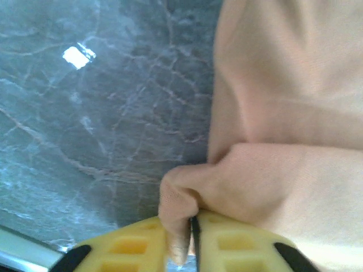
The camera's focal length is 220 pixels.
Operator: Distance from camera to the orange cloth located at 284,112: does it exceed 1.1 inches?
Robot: Yes.
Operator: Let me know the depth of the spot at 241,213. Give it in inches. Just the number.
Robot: 3.0
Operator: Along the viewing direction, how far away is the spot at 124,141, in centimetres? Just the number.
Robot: 7.4
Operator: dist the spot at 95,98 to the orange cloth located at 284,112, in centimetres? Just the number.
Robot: 5.6
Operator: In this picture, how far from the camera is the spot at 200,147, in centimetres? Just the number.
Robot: 7.6
